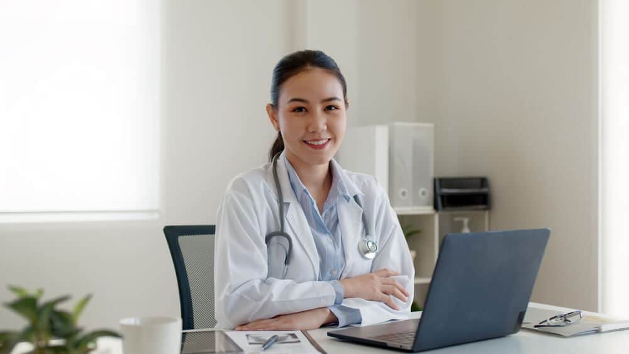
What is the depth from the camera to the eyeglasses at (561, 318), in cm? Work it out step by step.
Edge pixels: (533, 327), (582, 315)
Physical span across the line of sight ≈ 11.4 cm
Span in pixels = √((582 - 533)² + (327 - 315)²) = 50 px
Focal length ≈ 690 px
Distance = focal length × physical span / span in pixels = 690 × 11.4 / 50 = 157.3 cm
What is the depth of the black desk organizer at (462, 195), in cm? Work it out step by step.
Edge pixels: (433, 194), (490, 193)
Physical span across the line of sight ≈ 30.5 cm
Span in pixels = √((490 - 433)² + (194 - 193)²) = 57 px
Distance = focal length × physical span / span in pixels = 690 × 30.5 / 57 = 369.2 cm
